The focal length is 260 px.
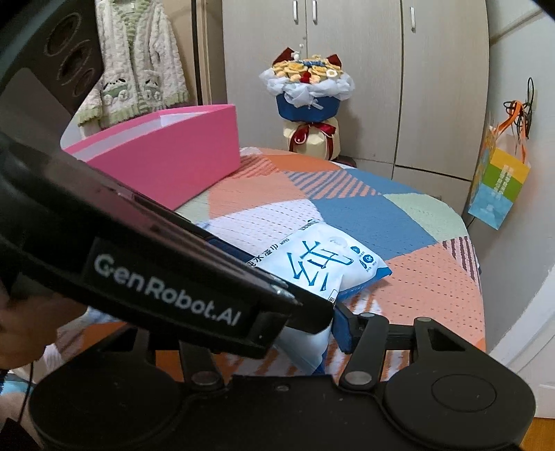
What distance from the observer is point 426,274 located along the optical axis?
0.718ft

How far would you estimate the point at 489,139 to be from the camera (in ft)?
1.584

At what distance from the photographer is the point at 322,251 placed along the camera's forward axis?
16.9 centimetres

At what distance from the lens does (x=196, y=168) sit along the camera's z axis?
1.086ft

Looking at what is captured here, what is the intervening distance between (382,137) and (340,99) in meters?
0.283

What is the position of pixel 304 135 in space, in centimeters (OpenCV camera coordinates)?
(7.3, -34.3, 75.4)

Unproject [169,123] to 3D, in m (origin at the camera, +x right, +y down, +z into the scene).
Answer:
(-0.221, -0.242, 0.440)

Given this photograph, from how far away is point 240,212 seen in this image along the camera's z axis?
301 millimetres

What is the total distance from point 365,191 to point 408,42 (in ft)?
2.451

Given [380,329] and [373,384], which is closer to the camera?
[373,384]

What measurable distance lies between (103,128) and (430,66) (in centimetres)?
130.9

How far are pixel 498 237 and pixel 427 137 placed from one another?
45.0 cm

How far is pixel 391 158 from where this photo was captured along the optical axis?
0.895 m

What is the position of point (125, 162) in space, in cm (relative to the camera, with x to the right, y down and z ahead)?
(-16.3, -8.7, 22.6)

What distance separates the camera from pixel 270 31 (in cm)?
73.5

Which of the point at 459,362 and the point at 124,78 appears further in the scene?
the point at 124,78

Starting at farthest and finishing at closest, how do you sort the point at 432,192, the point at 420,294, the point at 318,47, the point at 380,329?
the point at 432,192 → the point at 318,47 → the point at 420,294 → the point at 380,329

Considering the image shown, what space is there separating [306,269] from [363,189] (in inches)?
10.05

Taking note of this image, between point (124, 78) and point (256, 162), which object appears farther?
point (124, 78)

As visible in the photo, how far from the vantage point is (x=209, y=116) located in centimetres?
31.8

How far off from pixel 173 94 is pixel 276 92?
639 mm

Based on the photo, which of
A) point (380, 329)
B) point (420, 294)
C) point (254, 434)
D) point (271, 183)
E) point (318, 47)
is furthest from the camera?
point (318, 47)

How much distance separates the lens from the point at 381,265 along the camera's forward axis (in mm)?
185
